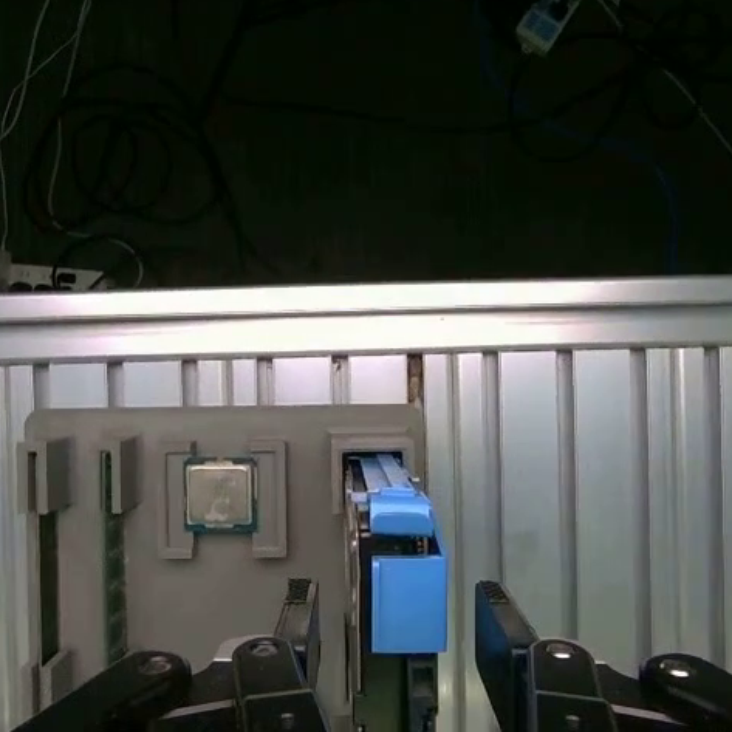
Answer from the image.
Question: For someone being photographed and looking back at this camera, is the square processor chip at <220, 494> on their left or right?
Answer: right

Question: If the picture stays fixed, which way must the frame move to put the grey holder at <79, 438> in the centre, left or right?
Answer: left

